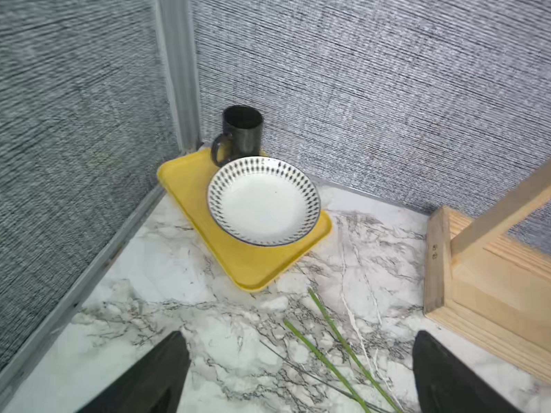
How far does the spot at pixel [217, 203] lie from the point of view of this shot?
~40.5 cm
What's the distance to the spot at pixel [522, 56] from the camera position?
~34.1 cm
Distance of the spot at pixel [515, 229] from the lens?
~51.7 cm
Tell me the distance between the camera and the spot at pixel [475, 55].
~35.6 cm
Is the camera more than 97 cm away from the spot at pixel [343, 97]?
no
